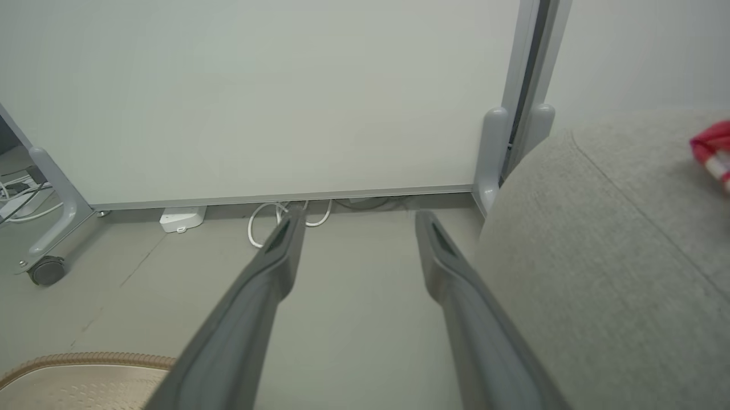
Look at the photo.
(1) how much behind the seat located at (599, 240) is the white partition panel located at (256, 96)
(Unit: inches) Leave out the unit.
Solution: 13.4
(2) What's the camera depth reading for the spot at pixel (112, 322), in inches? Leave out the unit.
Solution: 19.4
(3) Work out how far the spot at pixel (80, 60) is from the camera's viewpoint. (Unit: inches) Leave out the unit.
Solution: 17.8
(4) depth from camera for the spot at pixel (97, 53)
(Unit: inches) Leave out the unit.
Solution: 17.5
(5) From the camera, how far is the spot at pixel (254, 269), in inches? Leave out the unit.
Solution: 3.1
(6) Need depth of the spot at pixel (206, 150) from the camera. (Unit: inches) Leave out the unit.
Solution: 22.0
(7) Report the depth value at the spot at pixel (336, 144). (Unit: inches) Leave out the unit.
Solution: 21.3
